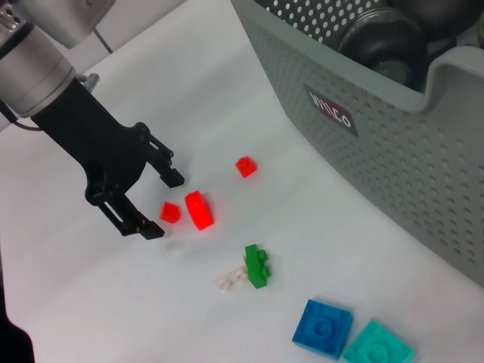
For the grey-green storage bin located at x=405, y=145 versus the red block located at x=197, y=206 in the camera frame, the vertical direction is up.
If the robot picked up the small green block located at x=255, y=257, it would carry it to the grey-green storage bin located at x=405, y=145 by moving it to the right in the frame.
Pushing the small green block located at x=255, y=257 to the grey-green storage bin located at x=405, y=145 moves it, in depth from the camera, closer
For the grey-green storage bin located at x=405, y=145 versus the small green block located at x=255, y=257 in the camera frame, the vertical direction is up.
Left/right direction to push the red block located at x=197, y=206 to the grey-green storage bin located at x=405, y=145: right.
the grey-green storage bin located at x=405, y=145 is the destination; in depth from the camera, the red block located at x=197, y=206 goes closer
